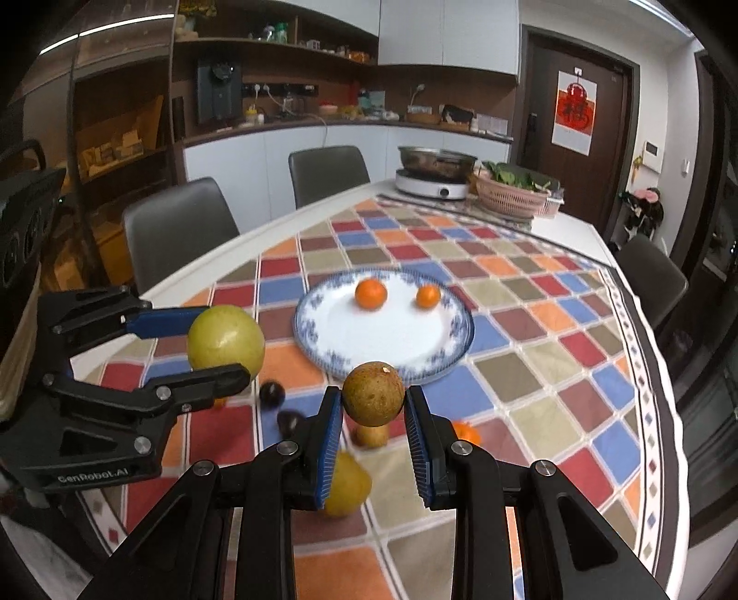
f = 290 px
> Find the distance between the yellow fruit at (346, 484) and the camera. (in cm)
About 16.0 cm
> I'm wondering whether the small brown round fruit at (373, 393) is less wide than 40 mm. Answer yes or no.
Yes
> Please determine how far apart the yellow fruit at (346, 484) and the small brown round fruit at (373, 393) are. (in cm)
About 9.5 cm
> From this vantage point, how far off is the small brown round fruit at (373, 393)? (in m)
About 0.108 m
